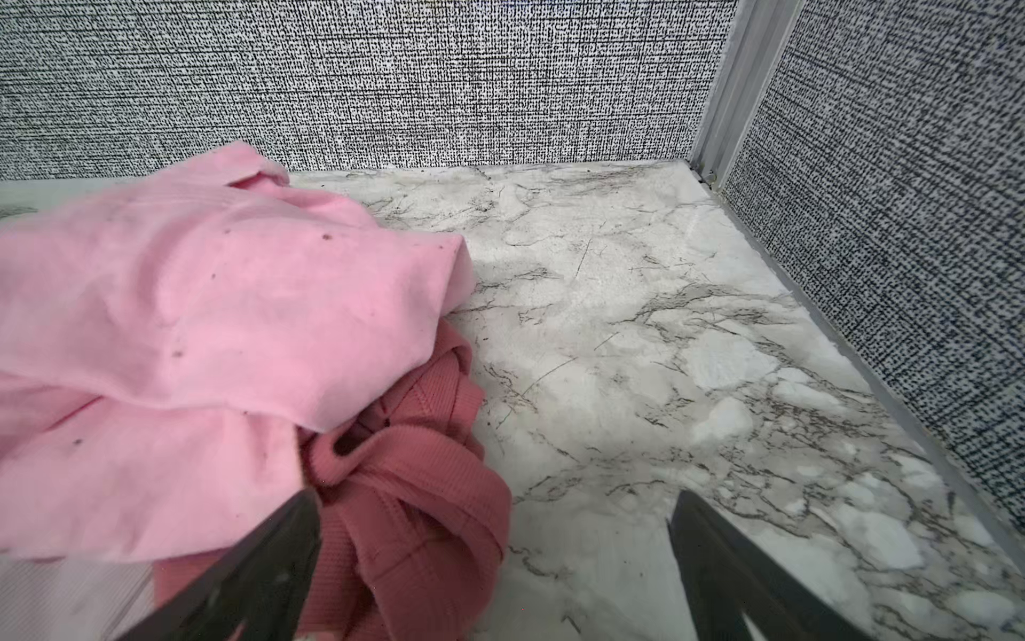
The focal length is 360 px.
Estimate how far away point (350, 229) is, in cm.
16.6
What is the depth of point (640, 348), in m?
0.23
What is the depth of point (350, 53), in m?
0.37
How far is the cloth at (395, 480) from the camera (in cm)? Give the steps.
Physical size ≈ 6.8 cm
Endpoints: (310, 478), (504, 483)
Size in the image = √((504 − 310)² + (483 − 478)²) = 194 px
Distance from the camera = focal length × physical size ÷ size in the image = 360 × 6.8 ÷ 194 = 12.6 cm
